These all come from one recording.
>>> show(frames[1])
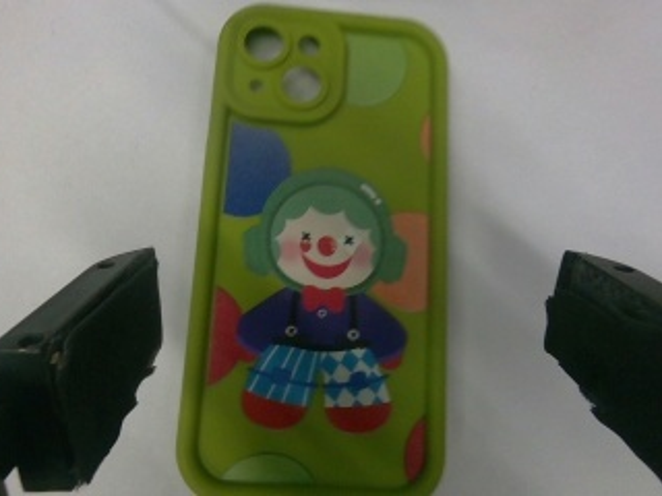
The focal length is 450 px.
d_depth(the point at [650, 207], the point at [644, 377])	9.1 cm
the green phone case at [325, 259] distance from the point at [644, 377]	8.2 cm
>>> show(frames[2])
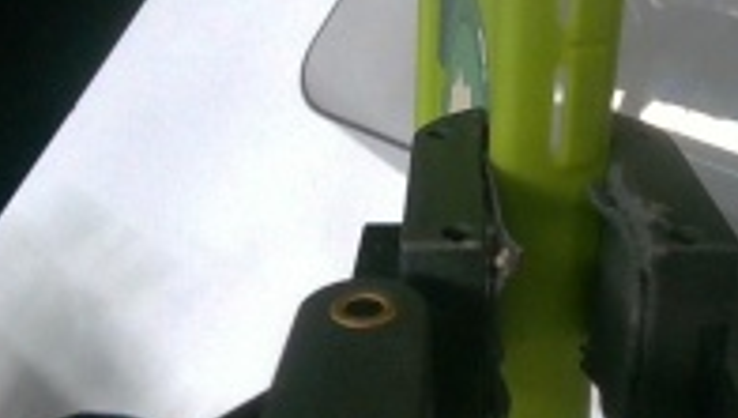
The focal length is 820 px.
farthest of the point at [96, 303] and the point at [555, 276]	The point at [96, 303]
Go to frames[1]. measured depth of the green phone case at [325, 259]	13.4 cm
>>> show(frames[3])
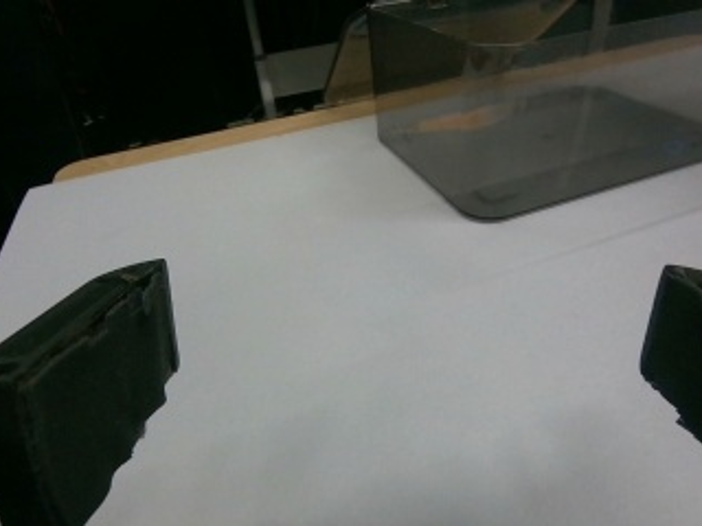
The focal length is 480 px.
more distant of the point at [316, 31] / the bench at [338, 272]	The point at [316, 31]
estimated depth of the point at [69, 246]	30.5 cm
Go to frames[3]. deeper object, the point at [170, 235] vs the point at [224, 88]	The point at [224, 88]
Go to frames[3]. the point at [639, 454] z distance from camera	15.9 cm
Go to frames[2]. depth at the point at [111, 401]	41.3 cm
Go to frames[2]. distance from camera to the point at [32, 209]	50.9 cm
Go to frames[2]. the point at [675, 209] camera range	7.9 cm
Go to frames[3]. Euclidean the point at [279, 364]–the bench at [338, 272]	6.6 cm
